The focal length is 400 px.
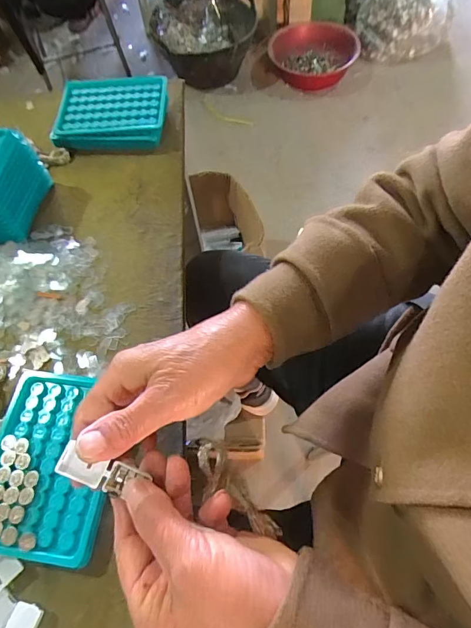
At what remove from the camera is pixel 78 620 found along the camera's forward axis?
279 millimetres

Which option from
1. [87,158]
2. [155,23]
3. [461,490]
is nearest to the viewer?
[461,490]

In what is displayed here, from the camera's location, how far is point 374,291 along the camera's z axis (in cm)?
29.7

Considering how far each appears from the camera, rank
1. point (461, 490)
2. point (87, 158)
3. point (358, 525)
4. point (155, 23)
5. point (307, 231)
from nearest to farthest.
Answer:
point (461, 490)
point (307, 231)
point (358, 525)
point (87, 158)
point (155, 23)

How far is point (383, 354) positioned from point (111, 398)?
267mm

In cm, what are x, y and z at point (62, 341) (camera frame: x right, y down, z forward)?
(-15.9, 2.6, 37.3)

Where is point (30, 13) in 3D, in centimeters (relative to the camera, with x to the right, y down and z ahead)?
(-68.8, -100.9, 134.2)

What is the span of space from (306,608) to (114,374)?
161 millimetres

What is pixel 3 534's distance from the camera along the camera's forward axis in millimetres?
285

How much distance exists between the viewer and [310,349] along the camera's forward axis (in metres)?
0.30

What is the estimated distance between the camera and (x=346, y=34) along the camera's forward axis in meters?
1.66

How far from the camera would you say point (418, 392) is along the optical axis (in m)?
0.23

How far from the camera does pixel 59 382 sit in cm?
34.0

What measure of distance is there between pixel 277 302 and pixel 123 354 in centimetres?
10.4

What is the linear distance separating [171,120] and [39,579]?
48.4 centimetres

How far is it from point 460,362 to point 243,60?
1831 mm

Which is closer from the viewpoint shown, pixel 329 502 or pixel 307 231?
pixel 307 231

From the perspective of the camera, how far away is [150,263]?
408 mm

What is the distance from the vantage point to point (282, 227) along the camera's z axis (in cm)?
127.8

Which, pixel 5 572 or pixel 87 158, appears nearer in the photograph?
pixel 5 572

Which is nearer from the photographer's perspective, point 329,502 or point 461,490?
point 461,490

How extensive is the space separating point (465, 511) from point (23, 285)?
15.65 inches

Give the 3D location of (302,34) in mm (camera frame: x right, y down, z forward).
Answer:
(280, -1168, 1651)
